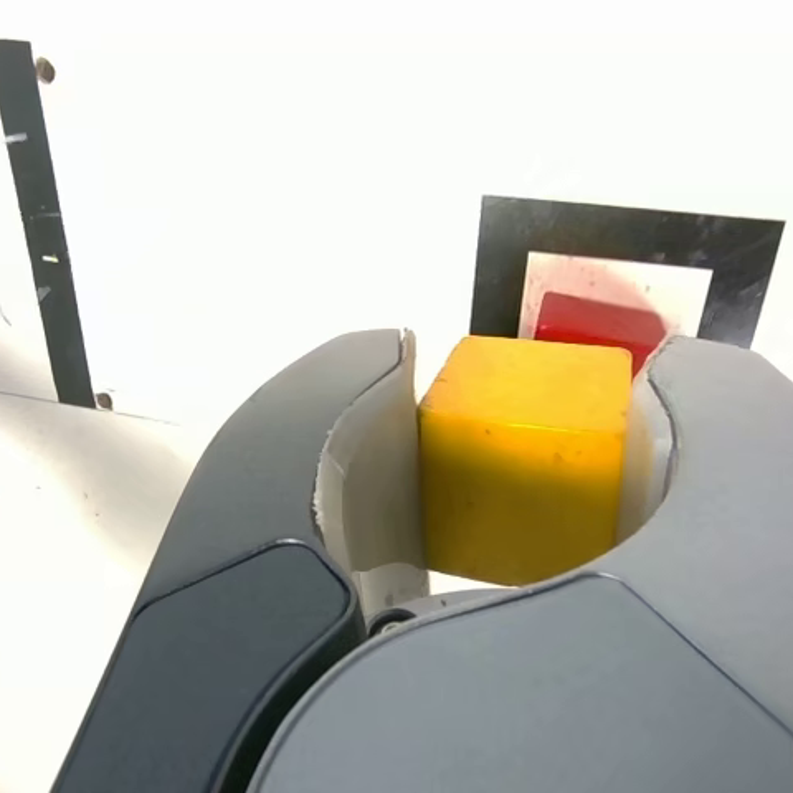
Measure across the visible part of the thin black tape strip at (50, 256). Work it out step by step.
Actual size ≈ 14.9 cm
Edge pixels: (7, 39), (80, 406)
Size in the image = sqrt((80 - 7)^2 + (406 - 39)^2) = 374 px
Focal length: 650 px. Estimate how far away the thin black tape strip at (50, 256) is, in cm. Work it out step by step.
Distance from the camera = focal length * actual size / size in the image = 650 * 14.9 / 374 = 25.9 cm
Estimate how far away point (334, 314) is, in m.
0.251
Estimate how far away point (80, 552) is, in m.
0.338
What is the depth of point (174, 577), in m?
0.073
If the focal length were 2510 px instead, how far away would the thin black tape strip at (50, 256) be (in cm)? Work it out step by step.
Distance from the camera = focal length * actual size / size in the image = 2510 * 14.9 / 374 = 100.0 cm
